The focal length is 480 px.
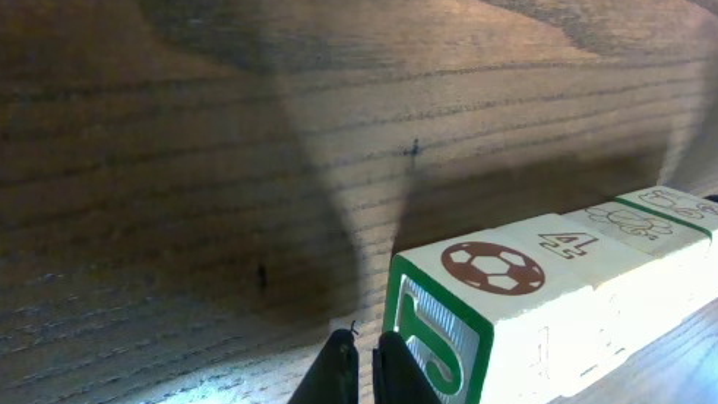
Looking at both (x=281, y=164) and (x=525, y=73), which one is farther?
(x=525, y=73)

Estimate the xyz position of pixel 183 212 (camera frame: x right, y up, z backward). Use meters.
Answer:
(-0.028, -0.002, -0.075)

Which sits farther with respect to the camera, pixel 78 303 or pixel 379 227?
pixel 379 227

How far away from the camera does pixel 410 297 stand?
0.331ft

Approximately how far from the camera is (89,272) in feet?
0.23

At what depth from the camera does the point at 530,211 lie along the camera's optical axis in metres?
0.13

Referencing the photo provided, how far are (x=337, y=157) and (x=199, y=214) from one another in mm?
26

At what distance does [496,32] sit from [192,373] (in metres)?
0.09

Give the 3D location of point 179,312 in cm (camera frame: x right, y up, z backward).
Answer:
(-3.0, -1.9, -8.1)

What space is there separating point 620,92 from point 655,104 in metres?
0.02

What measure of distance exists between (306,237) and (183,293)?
0.077ft

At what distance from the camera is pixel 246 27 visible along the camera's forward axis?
71 millimetres

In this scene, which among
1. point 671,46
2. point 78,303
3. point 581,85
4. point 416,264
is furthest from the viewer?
point 671,46

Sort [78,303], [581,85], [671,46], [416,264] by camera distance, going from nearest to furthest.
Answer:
[78,303], [416,264], [581,85], [671,46]

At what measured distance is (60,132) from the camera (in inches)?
2.44

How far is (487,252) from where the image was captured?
0.11 m

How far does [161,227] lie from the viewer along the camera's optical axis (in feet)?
0.24

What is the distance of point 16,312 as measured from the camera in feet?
0.22

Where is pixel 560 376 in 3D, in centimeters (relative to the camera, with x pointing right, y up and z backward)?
(4.4, -3.8, -10.3)

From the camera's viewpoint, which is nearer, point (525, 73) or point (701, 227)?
point (525, 73)

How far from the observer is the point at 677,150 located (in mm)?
170

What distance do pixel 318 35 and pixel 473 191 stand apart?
0.06 m

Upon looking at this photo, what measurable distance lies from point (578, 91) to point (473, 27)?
0.148 ft
